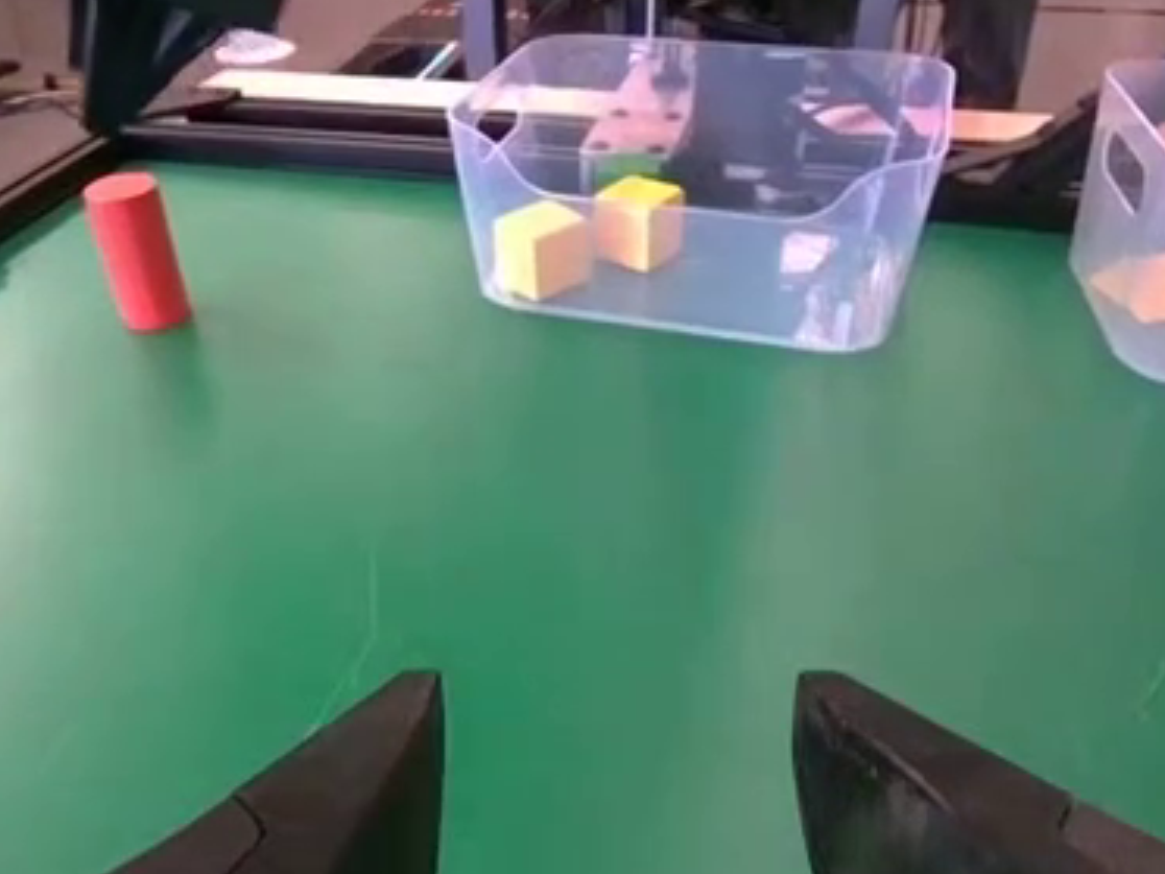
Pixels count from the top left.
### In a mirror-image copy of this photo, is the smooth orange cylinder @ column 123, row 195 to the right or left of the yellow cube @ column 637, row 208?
right

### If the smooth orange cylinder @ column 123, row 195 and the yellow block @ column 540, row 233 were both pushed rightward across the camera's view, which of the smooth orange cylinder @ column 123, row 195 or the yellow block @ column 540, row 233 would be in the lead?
the yellow block

